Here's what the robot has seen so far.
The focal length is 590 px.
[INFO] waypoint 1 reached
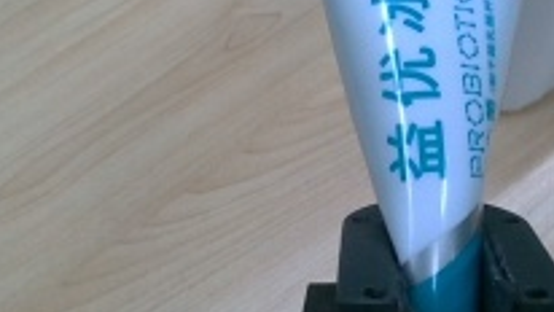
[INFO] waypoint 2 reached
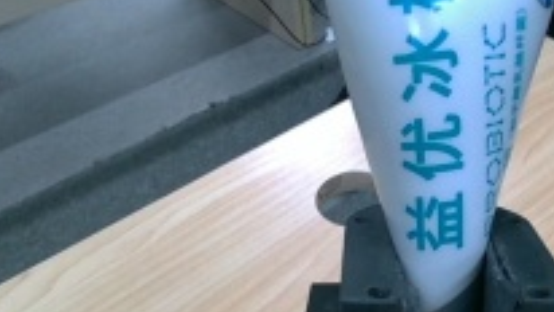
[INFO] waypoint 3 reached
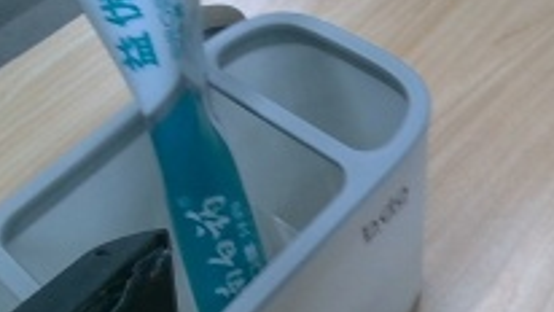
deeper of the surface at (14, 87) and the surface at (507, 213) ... surface at (14, 87)
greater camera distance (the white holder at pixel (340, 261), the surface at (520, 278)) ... surface at (520, 278)
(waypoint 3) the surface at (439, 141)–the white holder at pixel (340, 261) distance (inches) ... 6.3
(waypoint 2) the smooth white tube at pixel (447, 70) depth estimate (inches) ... 2.8
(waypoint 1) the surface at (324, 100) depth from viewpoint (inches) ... 10.6
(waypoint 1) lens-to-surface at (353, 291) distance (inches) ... 3.1
